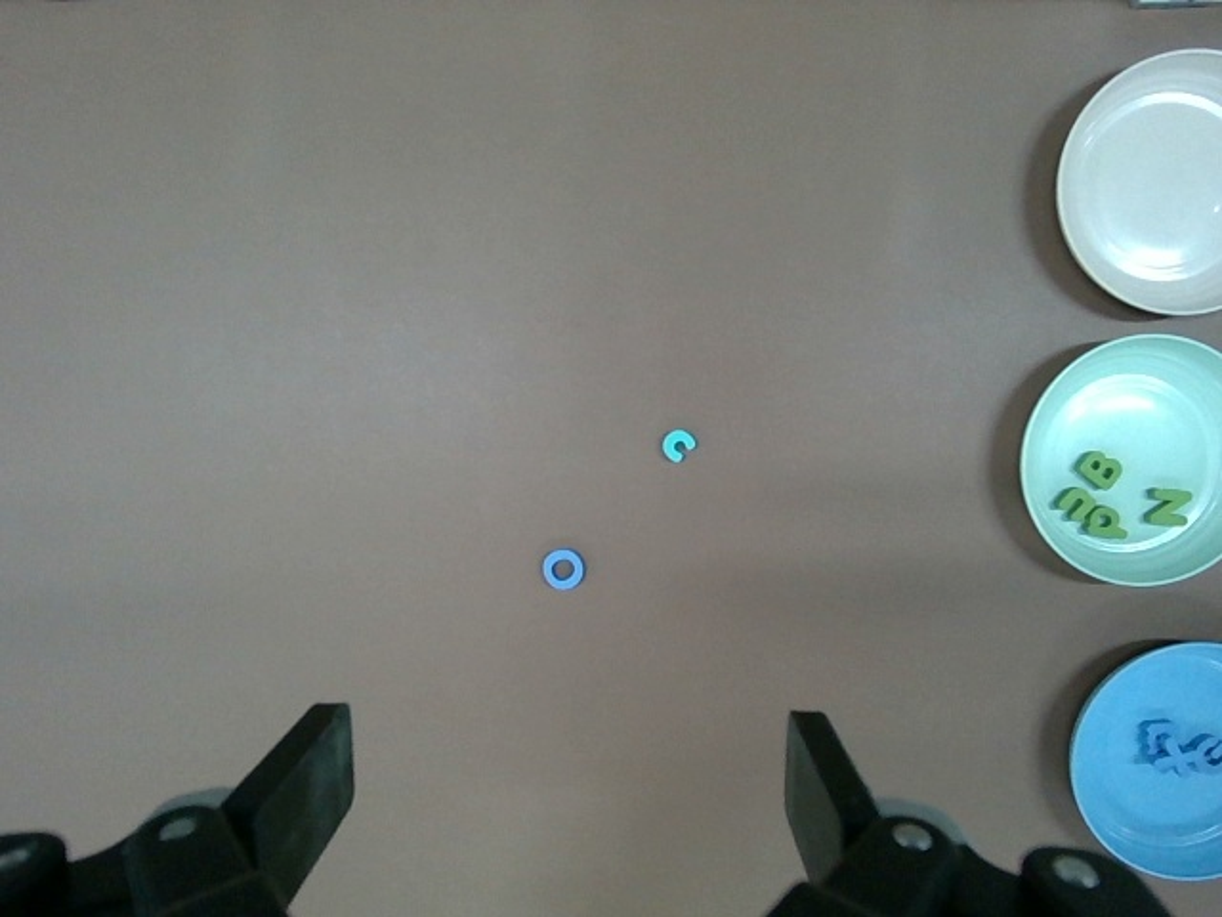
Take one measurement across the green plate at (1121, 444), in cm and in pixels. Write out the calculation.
Real span ≈ 19.2 cm
Opposite edges: (1120, 341), (1120, 583)
Apparent span = 583 − 341 = 242 px
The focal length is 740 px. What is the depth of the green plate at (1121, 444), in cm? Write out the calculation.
Distance = focal length × real span / apparent span = 740 × 19.2 / 242 = 58.7 cm
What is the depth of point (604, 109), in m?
0.58
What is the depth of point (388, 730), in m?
0.61
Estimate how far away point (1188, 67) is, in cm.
56.5
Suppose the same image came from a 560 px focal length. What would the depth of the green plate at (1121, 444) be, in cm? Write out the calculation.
Distance = focal length × real span / apparent span = 560 × 19.2 / 242 = 44.4 cm
